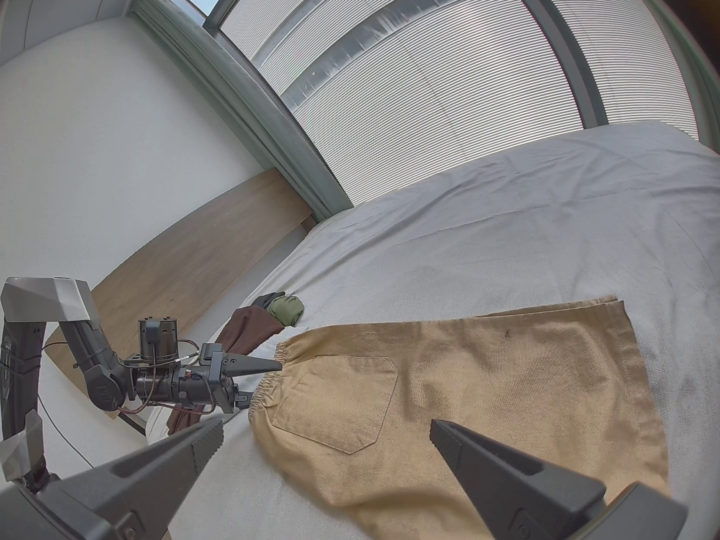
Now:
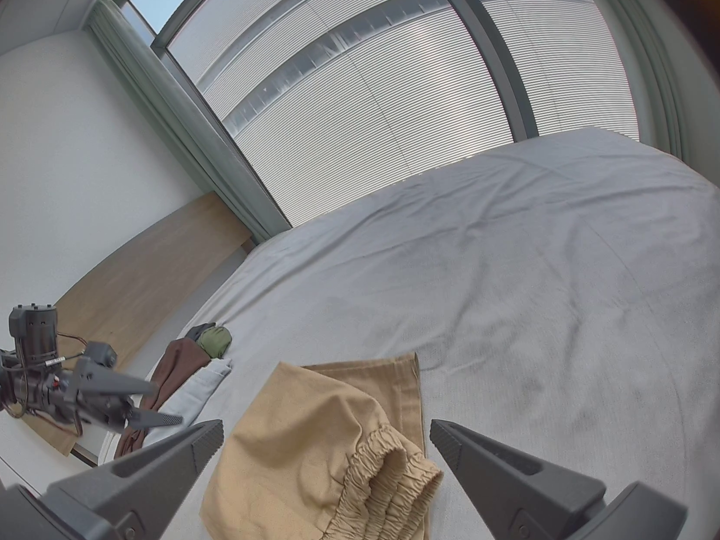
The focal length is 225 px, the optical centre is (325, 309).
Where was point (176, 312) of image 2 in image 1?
[237, 284]
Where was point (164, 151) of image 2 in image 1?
[224, 128]
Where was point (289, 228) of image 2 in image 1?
[351, 206]
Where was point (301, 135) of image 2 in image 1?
[366, 111]
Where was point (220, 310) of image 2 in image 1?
[287, 281]
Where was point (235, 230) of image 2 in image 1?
[296, 207]
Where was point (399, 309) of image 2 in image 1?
[507, 278]
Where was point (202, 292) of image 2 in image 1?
[263, 266]
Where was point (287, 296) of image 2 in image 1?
[366, 267]
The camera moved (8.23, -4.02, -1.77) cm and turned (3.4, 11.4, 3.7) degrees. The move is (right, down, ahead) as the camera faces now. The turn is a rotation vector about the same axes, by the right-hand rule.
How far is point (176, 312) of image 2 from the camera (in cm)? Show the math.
In image 1: (237, 284)
Lens distortion: too large to triangulate
Depth ≈ 95.7 cm
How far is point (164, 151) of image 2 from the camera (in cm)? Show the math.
In image 1: (224, 128)
Lens distortion: too large to triangulate
Depth ≈ 103.3 cm
